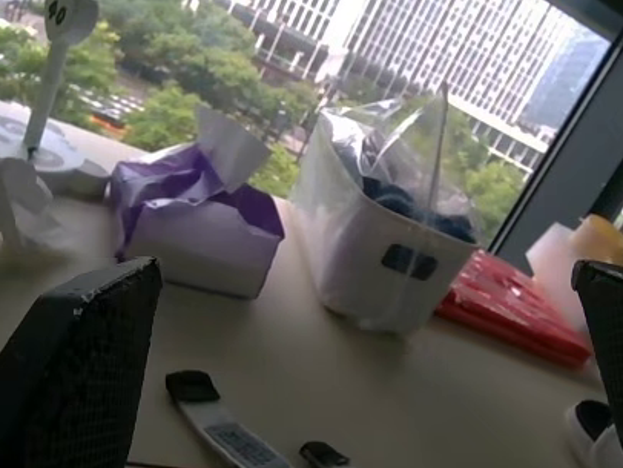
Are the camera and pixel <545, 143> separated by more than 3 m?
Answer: no
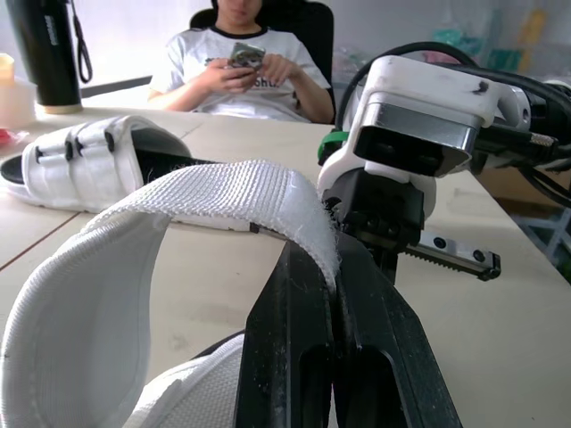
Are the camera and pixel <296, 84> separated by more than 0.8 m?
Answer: yes
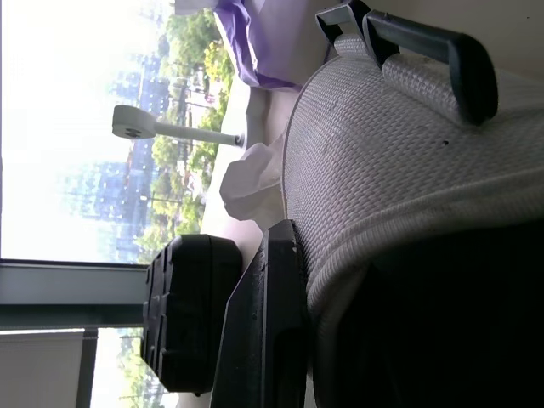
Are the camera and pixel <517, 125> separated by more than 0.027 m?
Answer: yes
